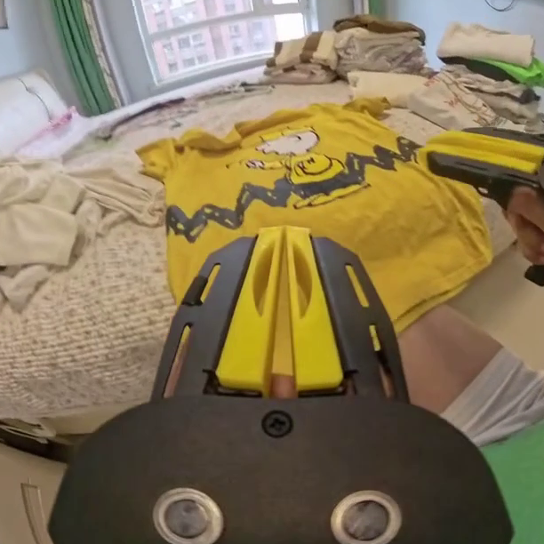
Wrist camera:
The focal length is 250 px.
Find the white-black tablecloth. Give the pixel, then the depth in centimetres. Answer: Not in this picture
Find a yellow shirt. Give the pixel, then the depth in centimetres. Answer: (318, 210), 40.5 cm
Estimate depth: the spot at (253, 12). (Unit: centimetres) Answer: 199.9 cm
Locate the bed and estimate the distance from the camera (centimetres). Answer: (84, 313), 36.3 cm
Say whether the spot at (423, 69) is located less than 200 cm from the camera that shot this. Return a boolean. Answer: True
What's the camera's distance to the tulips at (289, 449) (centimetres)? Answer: No tulips in this image
